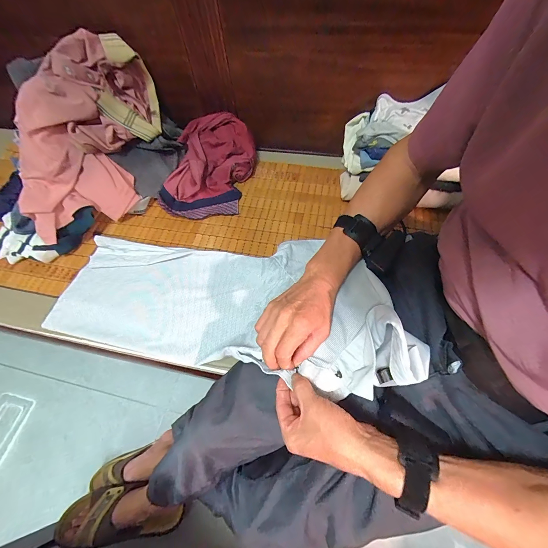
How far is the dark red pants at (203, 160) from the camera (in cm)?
67.6
